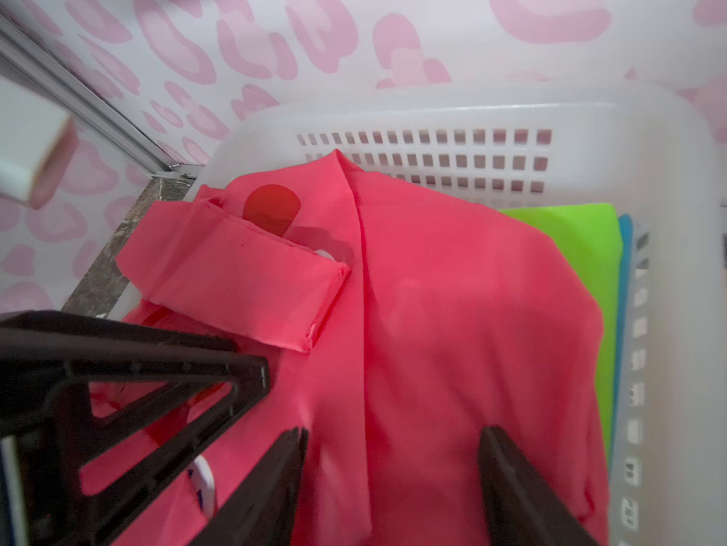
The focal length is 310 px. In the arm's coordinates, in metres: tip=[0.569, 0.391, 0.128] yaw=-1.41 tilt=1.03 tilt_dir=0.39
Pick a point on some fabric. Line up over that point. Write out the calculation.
Fabric: pixel (456, 344)
Spot straight below the gripper: (386, 448)
Gap right in the picture ≈ 0.025 m
Gap up in the picture ≈ 0.028 m
Picture right, in the arm's axes = (cos(yaw), sin(yaw)) = (cos(-1.41), sin(-1.41)) = (0.160, -0.987)
Picture up, in the arm's axes = (-sin(yaw), cos(yaw)) = (0.987, 0.160)
Move = gap right * picture right + gap up * picture up = 0.025 * (0.160, -0.987) + 0.028 * (0.987, 0.160) = (0.032, -0.020) m
Goal = tip + move = (0.569, 0.391) + (0.032, -0.020) = (0.601, 0.371) m
Length of the move = sqrt(0.032^2 + (-0.020)^2) = 0.038 m
Lined up to begin with (within 0.02 m)? 0.038 >= 0.02, so no
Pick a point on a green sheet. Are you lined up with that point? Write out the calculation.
Green sheet: pixel (580, 228)
Spot straight below the gripper: (386, 448)
Gap right in the picture ≈ 0.073 m
Gap up in the picture ≈ 0.066 m
Picture right, in the arm's axes = (cos(yaw), sin(yaw)) = (cos(-1.41), sin(-1.41)) = (0.160, -0.987)
Picture up, in the arm's axes = (-sin(yaw), cos(yaw)) = (0.987, 0.160)
Move = gap right * picture right + gap up * picture up = 0.073 * (0.160, -0.987) + 0.066 * (0.987, 0.160) = (0.077, -0.061) m
Goal = tip + move = (0.569, 0.391) + (0.077, -0.061) = (0.646, 0.330) m
Length of the move = sqrt(0.077^2 + (-0.061)^2) = 0.098 m
Lined up (within 0.02 m)? 0.098 >= 0.02, so no
